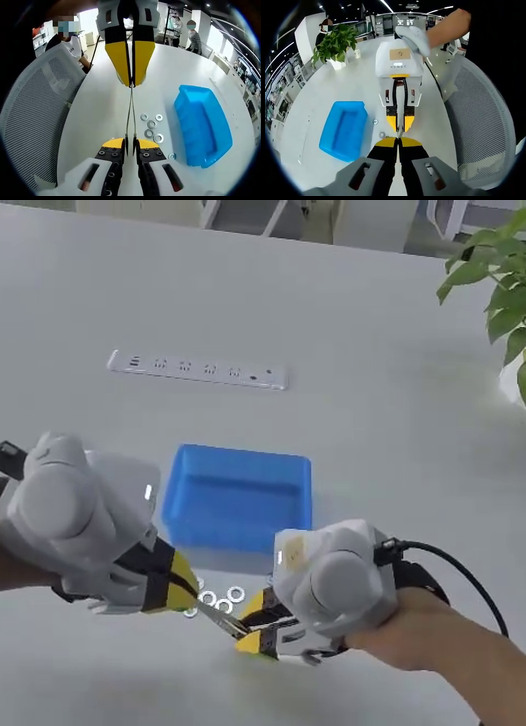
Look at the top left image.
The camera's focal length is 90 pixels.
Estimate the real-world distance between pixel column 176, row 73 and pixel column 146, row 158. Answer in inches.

12.3 in.

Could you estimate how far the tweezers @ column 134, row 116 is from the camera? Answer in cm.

17.0 cm.

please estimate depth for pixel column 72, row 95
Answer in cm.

22.2 cm.

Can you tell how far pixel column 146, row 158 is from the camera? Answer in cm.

6.3 cm.

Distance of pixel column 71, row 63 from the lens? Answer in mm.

215 mm.

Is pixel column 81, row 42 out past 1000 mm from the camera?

Yes.

